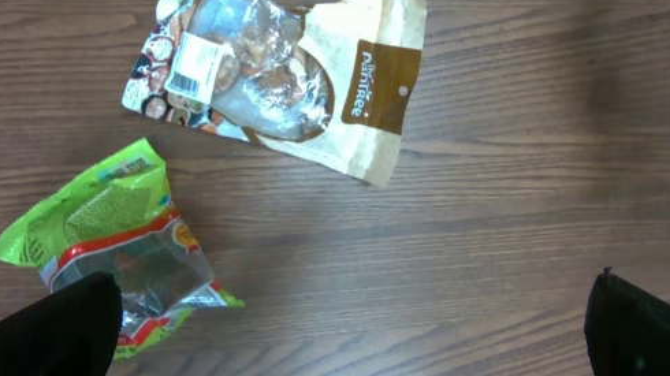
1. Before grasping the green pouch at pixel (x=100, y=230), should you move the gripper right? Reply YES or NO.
NO.
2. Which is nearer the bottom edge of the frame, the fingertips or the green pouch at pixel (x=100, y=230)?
The fingertips.
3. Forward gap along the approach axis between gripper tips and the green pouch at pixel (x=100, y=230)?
6.9 in.
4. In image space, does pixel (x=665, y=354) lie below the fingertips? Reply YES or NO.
YES.
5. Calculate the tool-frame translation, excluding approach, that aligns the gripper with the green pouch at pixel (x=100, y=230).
6.7 in to the left; 4.6 in down.
